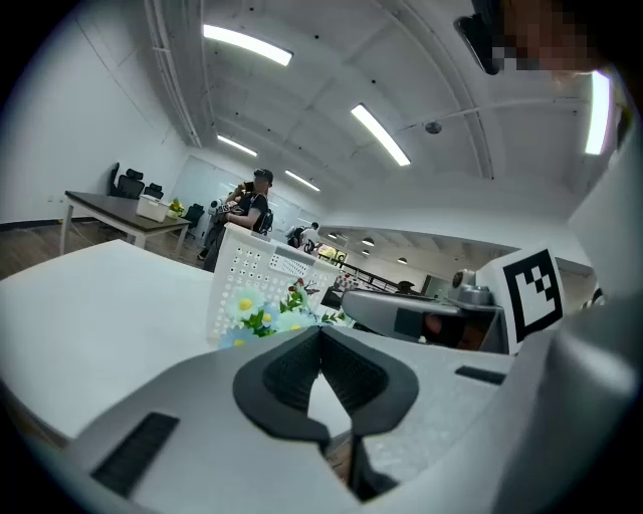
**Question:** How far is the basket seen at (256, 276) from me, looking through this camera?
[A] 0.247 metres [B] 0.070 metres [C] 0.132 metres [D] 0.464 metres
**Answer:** A

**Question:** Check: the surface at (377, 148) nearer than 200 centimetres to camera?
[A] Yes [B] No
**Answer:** B

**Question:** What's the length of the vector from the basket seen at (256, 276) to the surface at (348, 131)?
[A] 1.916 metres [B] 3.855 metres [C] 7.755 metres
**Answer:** B

